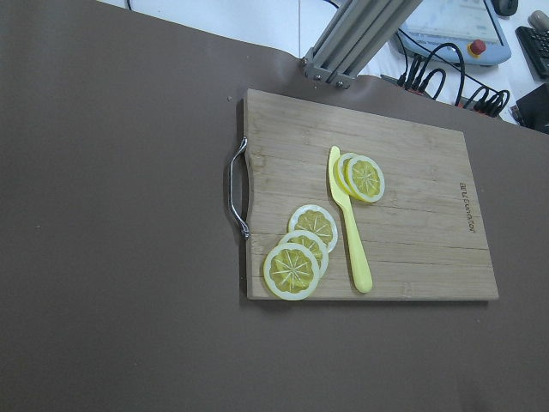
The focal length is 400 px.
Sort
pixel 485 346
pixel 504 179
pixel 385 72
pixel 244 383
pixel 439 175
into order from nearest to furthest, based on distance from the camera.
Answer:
pixel 244 383 < pixel 485 346 < pixel 439 175 < pixel 504 179 < pixel 385 72

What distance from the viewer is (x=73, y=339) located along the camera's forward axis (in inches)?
13.11

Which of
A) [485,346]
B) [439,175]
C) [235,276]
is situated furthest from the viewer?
[439,175]

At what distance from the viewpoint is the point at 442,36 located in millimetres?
790

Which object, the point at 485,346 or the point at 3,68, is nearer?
the point at 3,68

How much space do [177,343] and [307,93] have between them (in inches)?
13.18

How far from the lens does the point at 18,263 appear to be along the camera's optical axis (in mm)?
336

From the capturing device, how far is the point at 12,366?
1.023 ft

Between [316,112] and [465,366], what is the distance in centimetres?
34.9

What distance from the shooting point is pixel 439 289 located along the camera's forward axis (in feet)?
1.545

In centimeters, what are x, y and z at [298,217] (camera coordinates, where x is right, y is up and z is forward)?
(2.6, -1.0, 42.6)

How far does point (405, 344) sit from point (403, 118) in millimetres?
303

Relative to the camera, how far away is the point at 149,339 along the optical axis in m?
0.354

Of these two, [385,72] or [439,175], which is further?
[385,72]

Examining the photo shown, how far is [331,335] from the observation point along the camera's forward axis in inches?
16.50

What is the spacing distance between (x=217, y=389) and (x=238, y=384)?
2.0cm

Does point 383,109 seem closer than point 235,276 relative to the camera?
No

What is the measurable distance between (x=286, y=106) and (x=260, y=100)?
3.2 centimetres

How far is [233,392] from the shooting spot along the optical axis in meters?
0.366

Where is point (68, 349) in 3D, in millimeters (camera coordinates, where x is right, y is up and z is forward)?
(-171, -117, 329)

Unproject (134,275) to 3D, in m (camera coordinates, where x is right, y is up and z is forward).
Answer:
(-0.129, -0.061, 0.367)

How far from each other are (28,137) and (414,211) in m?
0.428

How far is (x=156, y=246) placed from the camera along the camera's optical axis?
382 mm
